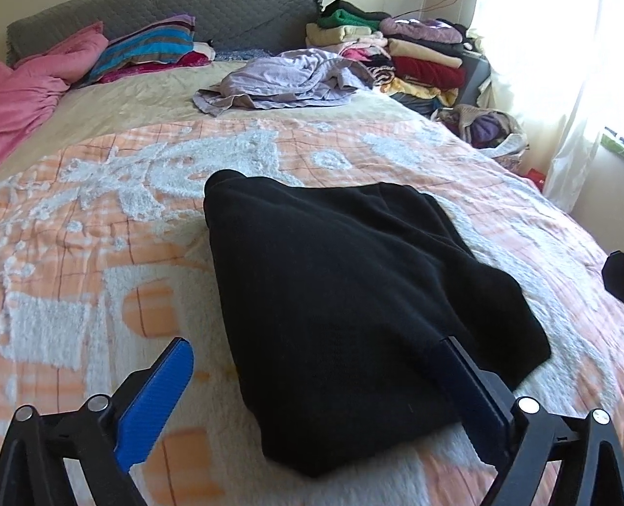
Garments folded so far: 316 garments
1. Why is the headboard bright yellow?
It isn't yellow; it's dark grey.
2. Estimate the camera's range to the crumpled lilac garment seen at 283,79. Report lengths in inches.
27.0
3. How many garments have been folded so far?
316 garments
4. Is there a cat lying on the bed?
No, there is no cat on the bed.
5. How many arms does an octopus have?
Eight arms
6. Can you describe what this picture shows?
A folded black piece of fabric lies on a bed with an orange and white patterned cover, between two gripper arms, with pillows and a pile of clothes behind it.
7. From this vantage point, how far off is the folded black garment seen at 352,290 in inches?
6.0
